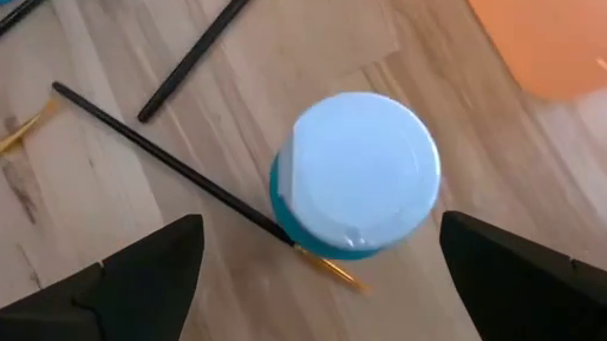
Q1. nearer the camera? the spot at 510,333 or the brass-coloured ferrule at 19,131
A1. spot at 510,333

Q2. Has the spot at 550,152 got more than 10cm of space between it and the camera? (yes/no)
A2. yes

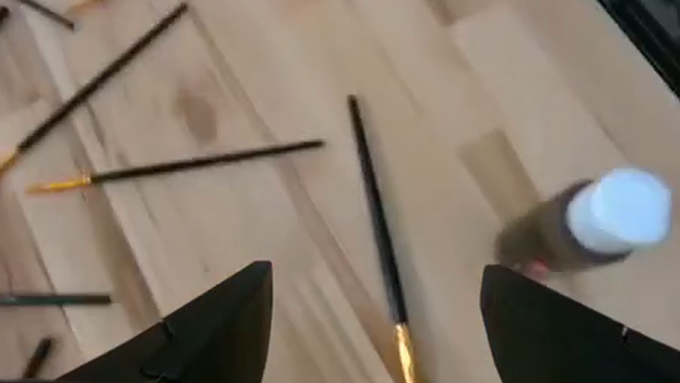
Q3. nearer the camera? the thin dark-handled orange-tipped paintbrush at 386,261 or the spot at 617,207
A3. spot at 617,207

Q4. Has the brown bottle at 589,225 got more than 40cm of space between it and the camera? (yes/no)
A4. no

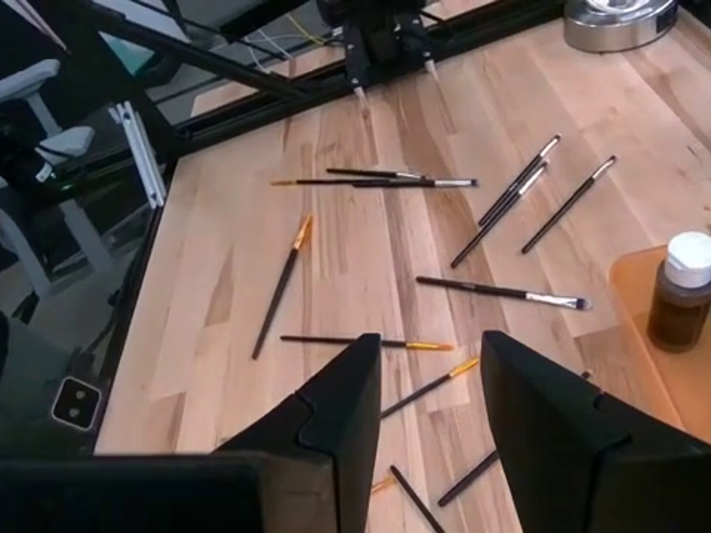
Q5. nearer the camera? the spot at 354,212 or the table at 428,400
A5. table at 428,400

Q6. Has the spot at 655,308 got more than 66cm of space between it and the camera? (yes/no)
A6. no

